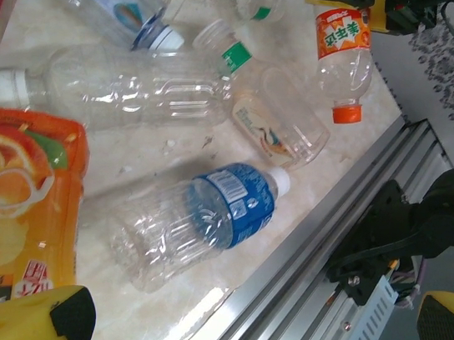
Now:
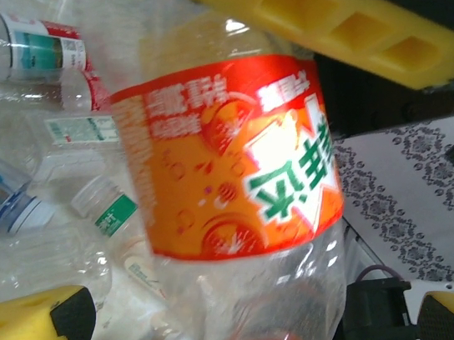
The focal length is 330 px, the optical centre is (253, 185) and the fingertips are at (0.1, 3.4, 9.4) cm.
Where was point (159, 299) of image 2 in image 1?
[257, 148]
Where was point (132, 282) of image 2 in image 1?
[235, 130]
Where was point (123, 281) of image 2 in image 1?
[229, 126]
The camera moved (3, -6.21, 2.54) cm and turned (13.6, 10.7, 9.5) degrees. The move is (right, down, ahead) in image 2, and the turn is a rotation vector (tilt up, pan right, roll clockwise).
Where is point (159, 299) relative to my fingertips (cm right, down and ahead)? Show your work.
Match in image 1: (257, 148)
Lens distortion: small
With the camera's turn undone = (257, 148) rotated by (-13.6, -10.7, -9.5) degrees = (195, 232)
Disparity in y = 232 − 299 = -67 px
Pixels from centre = 232 − 185 = 47 px
Depth = (focal length × move down − pixels from centre × move ahead) / disparity = (330 × (-6.21) − 47 × 2.54) / (-67) = (-2049.3 − 119.38) / (-67) = -2168.68 / (-67) = 32.4 cm
Right of the camera = (x − centre x) × depth / focal length = (159 − 253) × 32.4 / 330 = -9.2 cm
Down from the camera = (y − centre y) × depth / focal length = (299 − 185) × 32.4 / 330 = 11.2 cm
Offset = (right, down, depth) − fingertips = (-9.2, 11.2, 32.4) − (0.1, 3.4, 9.4) = (-9.3, 7.8, 23.0) cm
Would the fingertips close on that exact spot? no
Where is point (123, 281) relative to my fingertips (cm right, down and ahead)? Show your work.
Match in image 1: (229, 126)
Lens distortion: small
With the camera's turn undone = (229, 126) rotated by (-13.6, -10.7, -9.5) degrees = (163, 214)
Disparity in y = 214 − 281 = -67 px
Pixels from centre = 214 − 185 = 29 px
Depth = (focal length × move down − pixels from centre × move ahead) / disparity = (330 × (-6.21) − 29 × 2.54) / (-67) = (-2049.3 − 73.66) / (-67) = -2122.96 / (-67) = 31.7 cm
Right of the camera = (x − centre x) × depth / focal length = (123 − 253) × 31.7 / 330 = -12.5 cm
Down from the camera = (y − centre y) × depth / focal length = (281 − 185) × 31.7 / 330 = 9.2 cm
Offset = (right, down, depth) − fingertips = (-12.5, 9.2, 31.7) − (0.1, 3.4, 9.4) = (-12.6, 5.8, 22.3) cm
Would the fingertips close on that exact spot? no
